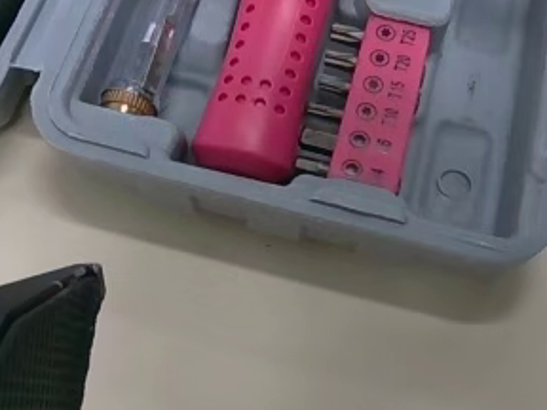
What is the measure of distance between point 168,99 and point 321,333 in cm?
6.7

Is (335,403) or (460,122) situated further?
(460,122)

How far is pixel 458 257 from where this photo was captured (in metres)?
0.154

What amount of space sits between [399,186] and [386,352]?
0.038 m

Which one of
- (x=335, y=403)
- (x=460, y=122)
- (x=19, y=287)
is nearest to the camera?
(x=19, y=287)

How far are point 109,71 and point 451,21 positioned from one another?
85 millimetres

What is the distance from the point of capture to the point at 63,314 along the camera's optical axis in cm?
8.9

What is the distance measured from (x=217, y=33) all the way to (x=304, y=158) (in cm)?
4.1

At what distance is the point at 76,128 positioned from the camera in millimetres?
162

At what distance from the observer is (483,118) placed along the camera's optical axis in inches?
7.33

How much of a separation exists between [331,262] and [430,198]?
0.028 meters

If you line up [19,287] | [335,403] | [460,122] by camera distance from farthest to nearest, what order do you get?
[460,122]
[335,403]
[19,287]

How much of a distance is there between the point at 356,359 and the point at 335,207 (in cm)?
3.6

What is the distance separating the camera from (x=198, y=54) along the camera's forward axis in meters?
0.185

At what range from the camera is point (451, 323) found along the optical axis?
170 millimetres

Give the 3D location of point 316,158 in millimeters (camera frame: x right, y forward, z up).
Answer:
(10, 172, 11)

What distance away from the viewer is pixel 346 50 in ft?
0.607

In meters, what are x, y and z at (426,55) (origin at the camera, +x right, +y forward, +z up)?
(0.038, 0.182, 0.037)

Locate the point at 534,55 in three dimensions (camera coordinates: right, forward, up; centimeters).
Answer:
(6.4, 18.1, 3.7)

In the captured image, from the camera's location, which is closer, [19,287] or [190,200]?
[19,287]

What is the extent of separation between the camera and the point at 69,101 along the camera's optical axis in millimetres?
166

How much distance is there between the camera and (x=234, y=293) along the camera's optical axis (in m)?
0.174
